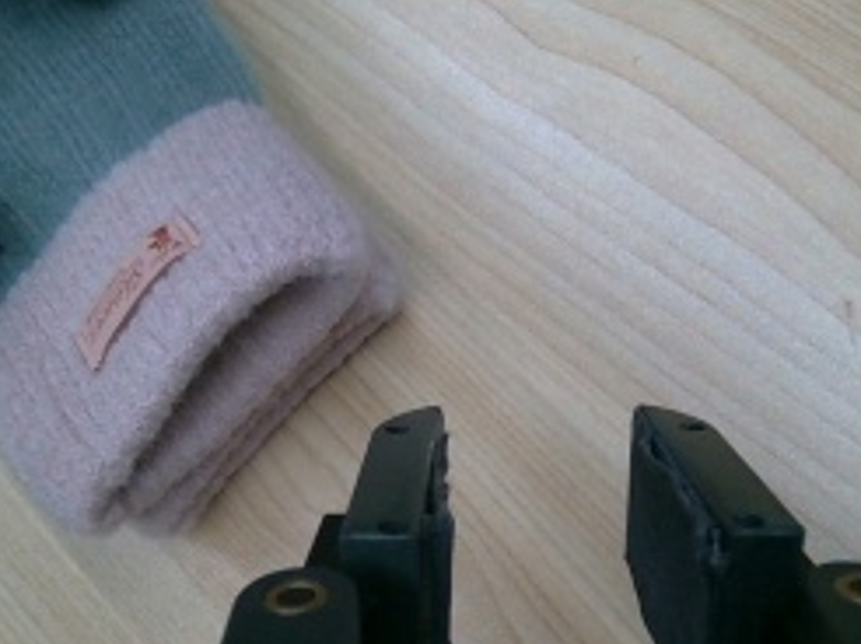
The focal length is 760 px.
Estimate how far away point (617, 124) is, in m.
0.177
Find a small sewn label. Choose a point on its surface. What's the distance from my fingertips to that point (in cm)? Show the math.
Where the fingertips would meet: pixel (534, 474), depth ≈ 11.2 cm
Small sewn label: pixel (173, 239), depth ≈ 13.8 cm
Forward = object depth - fingertip depth = 13.8 - 11.2 = 2.6 cm
Right of the fingertips ≈ -6.3 cm
Down from the fingertips ≈ -4.1 cm
Straight-line distance = √(forward² + right² + down²) = √(2.6² + (-6.3)² + (-4.1)²) = 8.0 cm
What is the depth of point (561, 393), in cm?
16.6
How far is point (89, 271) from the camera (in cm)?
14.2
